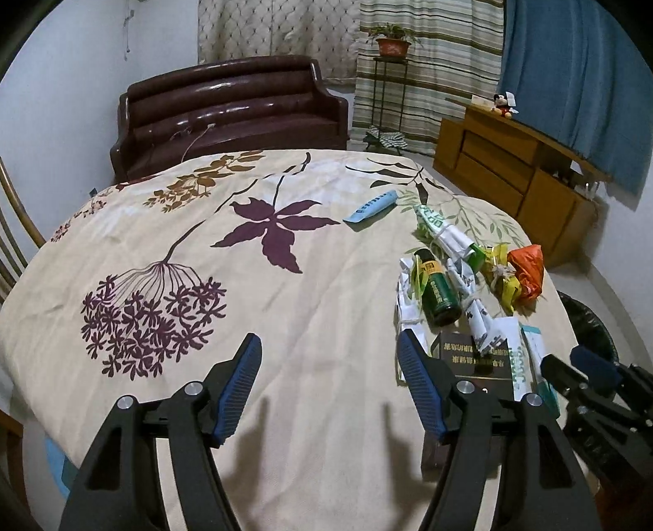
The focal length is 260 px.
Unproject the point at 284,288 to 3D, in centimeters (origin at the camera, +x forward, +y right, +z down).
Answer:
(20.1, -3.4, 1.8)

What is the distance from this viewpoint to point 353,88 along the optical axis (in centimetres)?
218.6

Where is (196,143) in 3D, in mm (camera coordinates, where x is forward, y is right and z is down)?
(1511, -933, -882)

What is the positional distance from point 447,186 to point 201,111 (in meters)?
2.145

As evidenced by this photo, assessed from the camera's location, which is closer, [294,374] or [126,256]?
[294,374]

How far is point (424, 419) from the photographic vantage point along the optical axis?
0.071 metres

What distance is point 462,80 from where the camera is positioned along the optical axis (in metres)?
1.610

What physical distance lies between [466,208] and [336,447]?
1.077 ft

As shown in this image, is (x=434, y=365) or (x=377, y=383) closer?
(x=434, y=365)

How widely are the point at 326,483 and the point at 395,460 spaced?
0.040 metres

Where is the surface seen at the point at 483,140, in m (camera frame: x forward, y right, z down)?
(1.353, 1.073, -0.867)

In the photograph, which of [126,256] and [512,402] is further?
[126,256]

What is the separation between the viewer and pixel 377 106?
2057 mm

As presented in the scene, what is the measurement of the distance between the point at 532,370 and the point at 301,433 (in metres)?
0.178

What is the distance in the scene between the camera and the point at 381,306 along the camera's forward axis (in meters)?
0.191

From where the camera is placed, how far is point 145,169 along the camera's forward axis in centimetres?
132.2

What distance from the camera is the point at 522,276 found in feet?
0.594

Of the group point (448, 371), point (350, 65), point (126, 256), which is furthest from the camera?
point (350, 65)

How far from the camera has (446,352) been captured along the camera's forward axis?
0.138 m

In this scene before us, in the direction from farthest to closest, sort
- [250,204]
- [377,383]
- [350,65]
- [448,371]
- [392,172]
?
[350,65]
[392,172]
[250,204]
[377,383]
[448,371]

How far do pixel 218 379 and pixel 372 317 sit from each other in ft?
0.417

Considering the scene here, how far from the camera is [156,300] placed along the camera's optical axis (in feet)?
0.594

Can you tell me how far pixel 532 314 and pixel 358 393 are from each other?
18.1 centimetres
